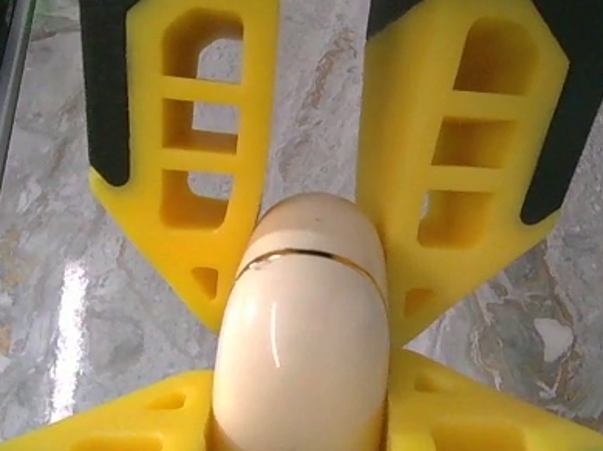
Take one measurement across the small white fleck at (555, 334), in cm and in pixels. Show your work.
Real size ≈ 1.7 cm
Opposite edges: (551, 319), (561, 354)
Size in pixels = √((561 − 551)² + (354 − 319)²) = 36 px
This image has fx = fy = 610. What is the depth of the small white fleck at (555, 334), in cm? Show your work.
Depth = focal length × real size ÷ size in pixels = 610 × 1.7 ÷ 36 = 28.8 cm
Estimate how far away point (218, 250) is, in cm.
9.2
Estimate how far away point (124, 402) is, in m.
0.078
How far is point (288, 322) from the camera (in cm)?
7.0
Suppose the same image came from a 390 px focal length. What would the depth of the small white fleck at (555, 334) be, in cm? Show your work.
Depth = focal length × real size ÷ size in pixels = 390 × 1.7 ÷ 36 = 18.4 cm
